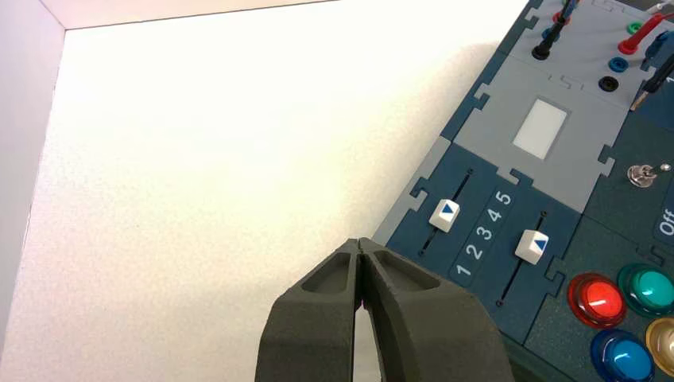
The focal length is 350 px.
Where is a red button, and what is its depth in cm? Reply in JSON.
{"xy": [596, 297], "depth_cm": 20.1}
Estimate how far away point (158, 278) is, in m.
0.300
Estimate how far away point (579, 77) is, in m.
0.270
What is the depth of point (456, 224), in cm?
22.6
